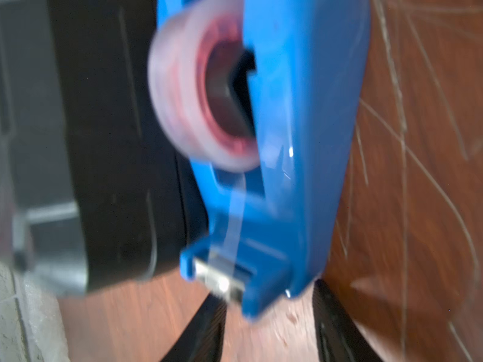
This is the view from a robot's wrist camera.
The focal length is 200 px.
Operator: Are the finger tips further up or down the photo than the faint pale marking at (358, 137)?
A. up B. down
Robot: B
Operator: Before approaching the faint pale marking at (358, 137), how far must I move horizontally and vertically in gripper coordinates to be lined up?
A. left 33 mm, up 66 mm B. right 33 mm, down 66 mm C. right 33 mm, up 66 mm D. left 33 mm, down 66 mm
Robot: C
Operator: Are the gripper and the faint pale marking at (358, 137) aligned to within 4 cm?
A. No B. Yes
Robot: A
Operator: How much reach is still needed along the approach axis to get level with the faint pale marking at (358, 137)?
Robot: 16 mm
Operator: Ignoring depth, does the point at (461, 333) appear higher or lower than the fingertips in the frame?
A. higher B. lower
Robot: B
